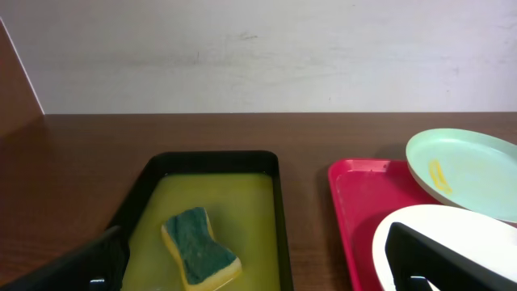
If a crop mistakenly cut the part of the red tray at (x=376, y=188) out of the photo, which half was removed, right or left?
Right

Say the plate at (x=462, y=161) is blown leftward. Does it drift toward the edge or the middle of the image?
The middle

